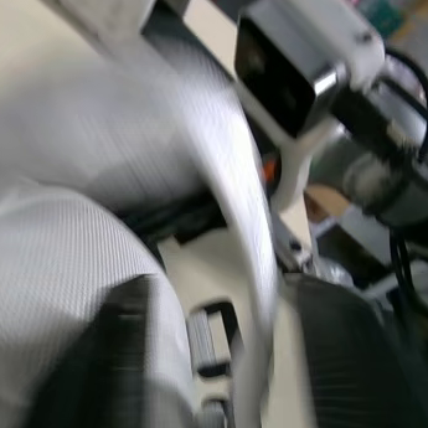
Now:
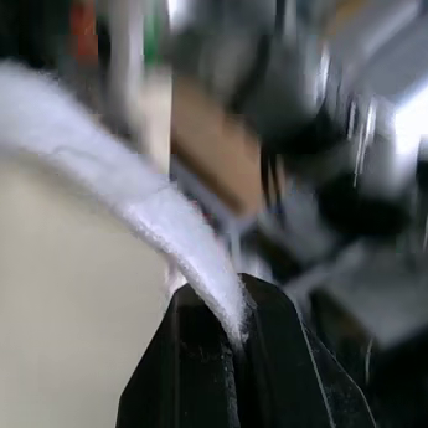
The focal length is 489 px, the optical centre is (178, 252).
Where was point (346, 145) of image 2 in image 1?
out of view
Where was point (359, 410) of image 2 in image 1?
on the gripper
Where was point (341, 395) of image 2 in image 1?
on the gripper
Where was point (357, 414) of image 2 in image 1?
on the gripper
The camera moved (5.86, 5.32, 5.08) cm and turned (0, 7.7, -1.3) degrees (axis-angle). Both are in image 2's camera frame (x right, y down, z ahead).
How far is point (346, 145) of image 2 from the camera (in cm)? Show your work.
In image 1: out of view, so can't triangulate
Estimated depth ≈ 30.3 cm
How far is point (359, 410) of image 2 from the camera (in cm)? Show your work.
In image 1: it moves with the camera, so can't triangulate
Estimated depth ≈ 6.2 cm
